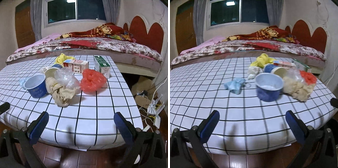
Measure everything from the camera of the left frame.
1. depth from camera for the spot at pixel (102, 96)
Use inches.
Depth: 9.0 inches.
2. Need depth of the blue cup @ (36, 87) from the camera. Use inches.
8.0 inches.
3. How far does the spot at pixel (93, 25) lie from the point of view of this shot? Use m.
The spot at pixel (93, 25) sits about 1.572 metres away.
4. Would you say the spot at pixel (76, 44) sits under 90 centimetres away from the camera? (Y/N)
Y
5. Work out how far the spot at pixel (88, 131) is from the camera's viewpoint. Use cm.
Estimated at 14.7 centimetres.
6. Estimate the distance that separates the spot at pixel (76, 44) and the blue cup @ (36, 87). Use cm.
Approximately 50.5 centimetres.
